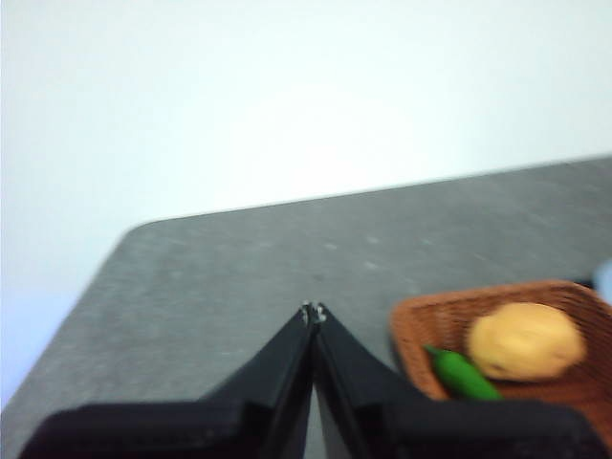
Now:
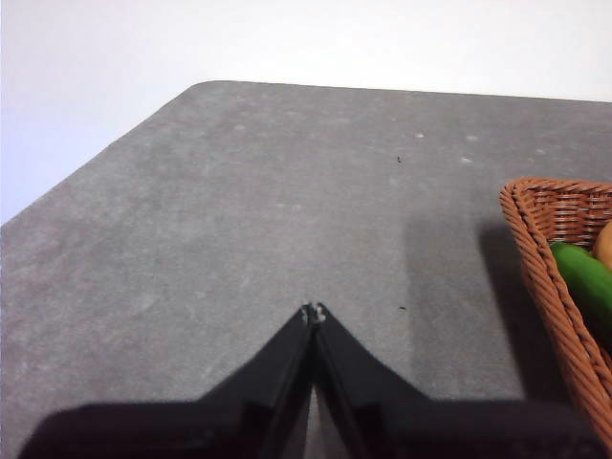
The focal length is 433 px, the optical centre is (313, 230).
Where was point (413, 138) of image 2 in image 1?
[326, 252]
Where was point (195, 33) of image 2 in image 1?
[118, 190]
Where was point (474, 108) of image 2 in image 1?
[372, 207]
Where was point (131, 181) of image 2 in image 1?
[86, 361]
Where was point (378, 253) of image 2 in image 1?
hidden
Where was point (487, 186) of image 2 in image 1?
[390, 290]
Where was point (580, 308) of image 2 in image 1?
hidden
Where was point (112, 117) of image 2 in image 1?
[49, 274]
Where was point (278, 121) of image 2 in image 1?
[209, 259]
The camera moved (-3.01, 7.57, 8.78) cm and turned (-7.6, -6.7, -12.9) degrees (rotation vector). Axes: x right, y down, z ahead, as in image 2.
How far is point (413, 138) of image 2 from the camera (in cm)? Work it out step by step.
Match in image 1: (326, 252)
Lens distortion: small
With the camera's turn undone = (326, 252) rotated by (7.6, 6.7, 12.9) degrees = (378, 203)
Disparity in y = 203 - 138 = 65 px
Pixels from centre = 203 - 230 = -27 px
Depth = (focal length * move down - pixels from centre * move ahead) / disparity = (433 * 7.57 - (-27) * 8.78) / 65 = (3277.81 - (-237.06)) / 65 = 3514.87 / 65 = 54.1 cm
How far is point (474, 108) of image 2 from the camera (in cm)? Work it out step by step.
Match in image 1: (372, 207)
Lens distortion: small
With the camera's turn undone = (372, 207) rotated by (7.6, 6.7, 12.9) degrees = (436, 168)
Disparity in y = 168 - 108 = 60 px
Pixels from centre = 168 - 230 = -62 px
Depth = (focal length * move down - pixels from centre * move ahead) / disparity = (433 * 7.57 - (-62) * 8.78) / 60 = (3277.81 - (-544.36)) / 60 = 3822.17 / 60 = 63.7 cm
